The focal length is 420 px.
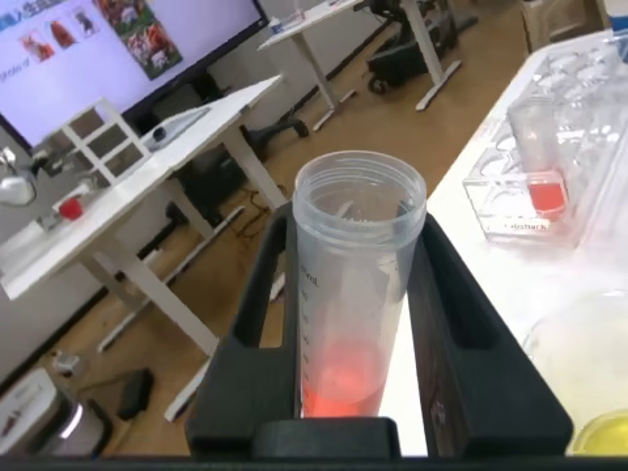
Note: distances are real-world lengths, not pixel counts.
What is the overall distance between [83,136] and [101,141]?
66 mm

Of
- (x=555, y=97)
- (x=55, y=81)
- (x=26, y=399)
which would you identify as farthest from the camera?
(x=55, y=81)

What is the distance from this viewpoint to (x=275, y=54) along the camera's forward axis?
374.4cm

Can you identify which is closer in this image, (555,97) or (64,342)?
(555,97)

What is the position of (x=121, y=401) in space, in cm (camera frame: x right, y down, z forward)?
(-79.1, 67.9, 172.6)

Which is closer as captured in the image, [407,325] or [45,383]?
[407,325]

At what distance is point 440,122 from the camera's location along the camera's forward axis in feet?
7.47

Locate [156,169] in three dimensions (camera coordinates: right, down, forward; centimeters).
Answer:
(-55.7, -23.3, 149.1)

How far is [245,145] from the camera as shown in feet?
5.49

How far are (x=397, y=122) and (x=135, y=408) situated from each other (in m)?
2.04

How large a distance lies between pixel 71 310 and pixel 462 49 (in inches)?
127.15

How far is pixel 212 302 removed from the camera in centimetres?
206.9

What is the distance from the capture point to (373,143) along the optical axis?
8.223ft

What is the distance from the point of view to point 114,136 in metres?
1.67

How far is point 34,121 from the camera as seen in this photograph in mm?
2305

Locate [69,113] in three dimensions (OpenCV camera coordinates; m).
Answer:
(-1.407, -0.706, 2.422)

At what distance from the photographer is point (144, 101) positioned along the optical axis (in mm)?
2694

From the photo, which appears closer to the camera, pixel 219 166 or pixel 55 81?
pixel 55 81

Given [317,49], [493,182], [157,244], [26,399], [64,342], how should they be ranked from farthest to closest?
1. [317,49]
2. [157,244]
3. [64,342]
4. [26,399]
5. [493,182]

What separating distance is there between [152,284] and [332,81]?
319.9 centimetres

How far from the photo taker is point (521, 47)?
97.06 inches

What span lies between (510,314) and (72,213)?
1.63 metres

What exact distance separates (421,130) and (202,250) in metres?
1.48
